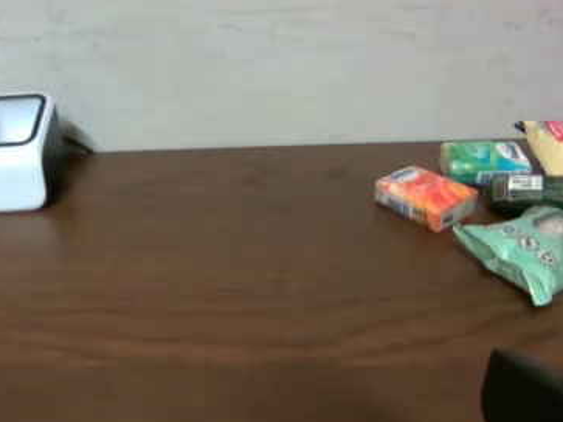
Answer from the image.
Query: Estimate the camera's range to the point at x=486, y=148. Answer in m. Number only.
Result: 0.522
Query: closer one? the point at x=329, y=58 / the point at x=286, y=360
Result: point at x=286, y=360
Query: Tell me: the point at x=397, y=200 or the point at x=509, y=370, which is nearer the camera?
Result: point at x=509, y=370
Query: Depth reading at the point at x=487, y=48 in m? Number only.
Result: 0.575
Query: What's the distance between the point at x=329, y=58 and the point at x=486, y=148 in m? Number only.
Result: 0.186
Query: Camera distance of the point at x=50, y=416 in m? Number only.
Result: 0.275
